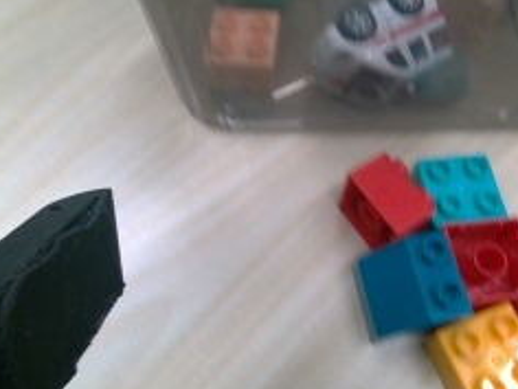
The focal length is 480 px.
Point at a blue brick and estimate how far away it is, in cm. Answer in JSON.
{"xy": [413, 284], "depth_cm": 17.2}
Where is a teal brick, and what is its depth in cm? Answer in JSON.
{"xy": [459, 187], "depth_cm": 19.9}
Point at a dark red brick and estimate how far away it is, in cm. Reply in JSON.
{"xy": [492, 262], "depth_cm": 18.6}
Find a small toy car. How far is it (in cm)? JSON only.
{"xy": [385, 36], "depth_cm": 16.4}
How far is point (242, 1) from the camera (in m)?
0.15
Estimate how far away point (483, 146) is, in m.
0.23
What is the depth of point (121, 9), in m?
0.27
